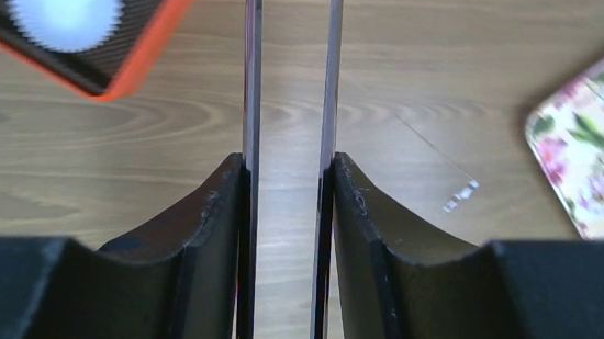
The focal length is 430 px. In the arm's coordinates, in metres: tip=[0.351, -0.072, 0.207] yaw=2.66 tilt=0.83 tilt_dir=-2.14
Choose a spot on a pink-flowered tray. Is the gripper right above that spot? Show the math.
Pink-flowered tray: pixel (583, 134)
Where the gripper would land: (268, 119)
Offset right in the picture: about 0.274 m
Offset up in the picture: about -0.018 m
Picture right, in the arm's axes = (cos(yaw), sin(yaw)) = (cos(2.66), sin(2.66)) = (-0.886, 0.463)
Picture up, in the arm's axes = (-sin(yaw), cos(yaw)) = (-0.463, -0.886)
Move = offset right * picture right + offset up * picture up = 0.274 * (-0.886, 0.463) + (-0.018) * (-0.463, -0.886) = (-0.234, 0.143) m
New position = tip + move = (0.351, -0.072) + (-0.234, 0.143) = (0.117, 0.071) m
Distance to move = sqrt((-0.234)^2 + 0.143^2) = 0.274 m
Lined up (within 0.02 m)? 0.274 >= 0.02, so no
